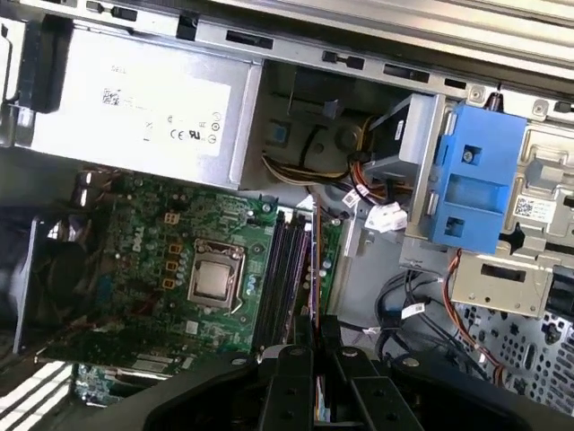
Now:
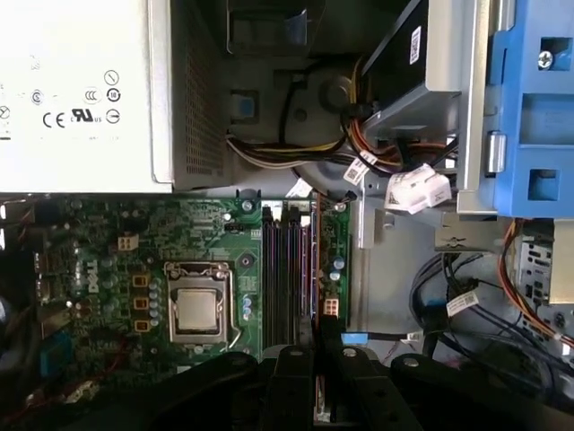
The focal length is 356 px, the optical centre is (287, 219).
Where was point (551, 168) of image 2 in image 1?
[461, 218]
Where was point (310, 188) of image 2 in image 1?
[316, 203]
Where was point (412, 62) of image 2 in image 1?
[396, 139]
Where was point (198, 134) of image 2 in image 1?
[252, 154]
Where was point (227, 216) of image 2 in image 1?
[250, 213]
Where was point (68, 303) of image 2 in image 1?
[117, 255]
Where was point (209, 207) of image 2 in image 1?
[238, 203]
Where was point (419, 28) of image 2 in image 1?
[402, 121]
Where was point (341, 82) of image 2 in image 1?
[354, 129]
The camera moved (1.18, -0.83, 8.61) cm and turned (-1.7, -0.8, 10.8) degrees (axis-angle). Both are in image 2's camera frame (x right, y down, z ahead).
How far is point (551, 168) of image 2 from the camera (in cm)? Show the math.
Match in image 1: (461, 218)
Lens distortion: small
With the camera's turn undone = (461, 218) rotated by (1.7, 0.8, -10.8) degrees = (463, 174)
Parallax in x = 463 - 551 = -88 px
Pixels from centre = 463 - 287 = 176 px
Depth = (focal length · move right - pixels from centre · move ahead) / parallax = (356 · 1.18 - 176 · 8.61) / (-88) = (420.08 - 1515.36) / (-88) = -1095.28 / (-88) = 12.4 cm
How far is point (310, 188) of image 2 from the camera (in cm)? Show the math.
Match in image 1: (316, 203)
Lens distortion: small
With the camera's turn undone = (316, 203) rotated by (1.7, 0.8, -10.8) degrees = (317, 187)
Parallax in x = 317 - 310 = 7 px, too small to triangulate
Estimated depth ≈ 27.5 cm
